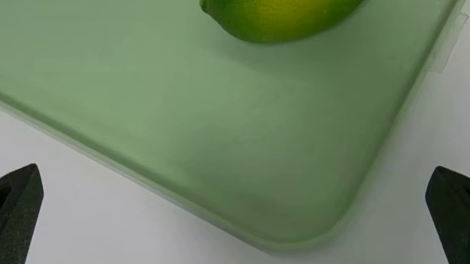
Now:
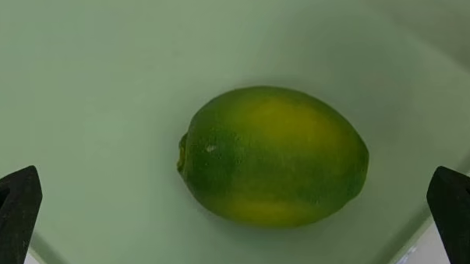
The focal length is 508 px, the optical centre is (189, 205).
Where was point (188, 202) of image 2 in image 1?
[222, 55]
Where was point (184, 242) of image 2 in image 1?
[228, 93]
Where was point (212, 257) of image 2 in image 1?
[259, 97]
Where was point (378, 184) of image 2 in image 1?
out of view
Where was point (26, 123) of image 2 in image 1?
[55, 42]
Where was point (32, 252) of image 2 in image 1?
[85, 151]
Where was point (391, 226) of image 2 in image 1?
[432, 6]
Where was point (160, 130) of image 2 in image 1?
[179, 2]
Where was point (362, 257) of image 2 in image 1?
[411, 45]
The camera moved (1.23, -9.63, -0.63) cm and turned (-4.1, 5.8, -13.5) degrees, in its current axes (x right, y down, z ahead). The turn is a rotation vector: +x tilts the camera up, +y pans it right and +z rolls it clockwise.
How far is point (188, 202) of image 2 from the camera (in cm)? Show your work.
In image 1: (222, 55)
Lens distortion: small
With the camera's turn undone = (222, 55) rotated by (4.1, -5.8, 13.5) degrees = (210, 22)
Disparity in y = 22 - 202 = -180 px
Pixels from centre = 22 - 205 = -183 px
Depth = (focal length * move down - pixels from centre * move ahead) / disparity = (508 * (-9.63) - (-183) * (-0.63)) / (-180) = (-4892.04 - 115.29) / (-180) = -5007.33 / (-180) = 27.8 cm
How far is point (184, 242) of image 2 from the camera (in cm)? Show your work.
In image 1: (228, 93)
Lens distortion: small
With the camera's turn undone = (228, 93) rotated by (4.1, -5.8, 13.5) degrees = (207, 62)
Disparity in y = 62 - 242 = -180 px
Pixels from centre = 62 - 205 = -143 px
Depth = (focal length * move down - pixels from centre * move ahead) / disparity = (508 * (-9.63) - (-143) * (-0.63)) / (-180) = (-4892.04 - 90.09) / (-180) = -4982.13 / (-180) = 27.7 cm
